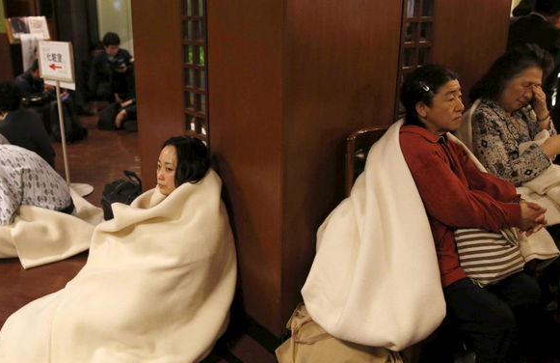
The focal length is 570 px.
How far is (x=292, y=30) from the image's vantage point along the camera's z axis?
7.05 ft

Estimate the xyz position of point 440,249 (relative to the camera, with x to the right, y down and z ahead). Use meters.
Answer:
(0.60, 0.26, 2.18)

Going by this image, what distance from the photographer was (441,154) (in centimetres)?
222

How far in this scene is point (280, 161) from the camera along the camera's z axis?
226 centimetres

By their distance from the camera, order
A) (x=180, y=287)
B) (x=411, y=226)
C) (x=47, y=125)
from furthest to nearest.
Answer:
(x=47, y=125) → (x=180, y=287) → (x=411, y=226)

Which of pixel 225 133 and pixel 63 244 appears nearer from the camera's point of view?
pixel 225 133

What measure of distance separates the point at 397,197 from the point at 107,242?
53.2 inches

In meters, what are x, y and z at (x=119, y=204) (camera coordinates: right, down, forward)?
(-0.73, 0.10, 2.58)

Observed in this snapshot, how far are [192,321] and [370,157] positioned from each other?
1.05m

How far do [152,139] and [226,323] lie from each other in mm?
1149

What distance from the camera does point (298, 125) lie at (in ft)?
7.46

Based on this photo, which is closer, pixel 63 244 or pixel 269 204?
pixel 269 204

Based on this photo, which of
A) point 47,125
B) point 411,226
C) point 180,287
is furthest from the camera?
point 47,125

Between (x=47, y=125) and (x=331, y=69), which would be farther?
(x=47, y=125)

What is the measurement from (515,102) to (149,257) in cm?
175

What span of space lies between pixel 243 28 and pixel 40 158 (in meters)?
1.97

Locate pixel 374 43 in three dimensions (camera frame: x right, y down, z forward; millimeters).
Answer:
(399, -580, 2468)

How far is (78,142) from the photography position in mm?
6835

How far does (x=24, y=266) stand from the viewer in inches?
136

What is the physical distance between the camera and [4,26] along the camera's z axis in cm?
835

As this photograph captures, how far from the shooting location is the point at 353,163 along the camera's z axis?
94.1 inches

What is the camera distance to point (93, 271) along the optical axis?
2504mm

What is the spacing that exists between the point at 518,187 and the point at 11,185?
2829 millimetres
